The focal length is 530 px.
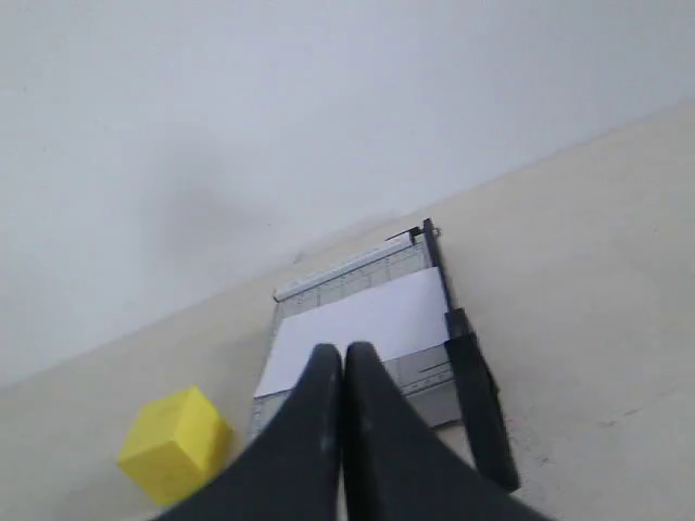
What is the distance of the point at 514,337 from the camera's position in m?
0.421

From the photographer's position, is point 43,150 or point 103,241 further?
point 103,241

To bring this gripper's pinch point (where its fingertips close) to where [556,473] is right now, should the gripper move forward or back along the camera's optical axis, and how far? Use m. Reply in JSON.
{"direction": "forward", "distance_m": 0.192}

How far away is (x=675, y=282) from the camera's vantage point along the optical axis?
390mm

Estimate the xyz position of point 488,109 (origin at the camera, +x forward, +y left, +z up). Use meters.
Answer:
(0.625, -0.166, 0.150)

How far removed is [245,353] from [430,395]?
294mm

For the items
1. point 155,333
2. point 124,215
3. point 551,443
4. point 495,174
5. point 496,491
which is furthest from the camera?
point 155,333

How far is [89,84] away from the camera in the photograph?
0.633m

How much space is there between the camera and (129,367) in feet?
2.367

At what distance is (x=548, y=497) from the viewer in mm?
303

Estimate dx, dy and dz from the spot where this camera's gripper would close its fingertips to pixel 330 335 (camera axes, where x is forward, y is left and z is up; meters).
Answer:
(0.358, 0.013, -0.056)

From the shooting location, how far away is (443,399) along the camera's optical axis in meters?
0.367

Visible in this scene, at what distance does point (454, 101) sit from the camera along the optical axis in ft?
2.042

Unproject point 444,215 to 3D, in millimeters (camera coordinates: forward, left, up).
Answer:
(654, -121, 28)

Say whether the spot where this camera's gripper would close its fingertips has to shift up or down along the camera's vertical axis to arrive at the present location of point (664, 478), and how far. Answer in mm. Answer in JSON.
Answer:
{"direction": "down", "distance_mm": 93}

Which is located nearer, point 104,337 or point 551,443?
point 551,443

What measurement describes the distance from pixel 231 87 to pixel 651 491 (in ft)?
1.794

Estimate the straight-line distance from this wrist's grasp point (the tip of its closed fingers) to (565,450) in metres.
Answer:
0.258

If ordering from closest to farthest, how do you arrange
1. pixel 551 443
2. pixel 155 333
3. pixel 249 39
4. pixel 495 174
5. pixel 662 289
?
1. pixel 551 443
2. pixel 662 289
3. pixel 249 39
4. pixel 495 174
5. pixel 155 333

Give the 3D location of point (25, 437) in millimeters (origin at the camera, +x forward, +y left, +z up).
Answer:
(693, 411, -257)

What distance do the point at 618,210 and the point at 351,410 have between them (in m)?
0.478

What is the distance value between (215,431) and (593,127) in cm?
52.7

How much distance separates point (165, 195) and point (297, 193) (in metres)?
0.172

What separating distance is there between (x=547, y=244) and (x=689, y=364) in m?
0.188

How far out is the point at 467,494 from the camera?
0.212 ft

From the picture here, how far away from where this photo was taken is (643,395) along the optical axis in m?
0.327

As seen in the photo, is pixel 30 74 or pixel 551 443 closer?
pixel 551 443
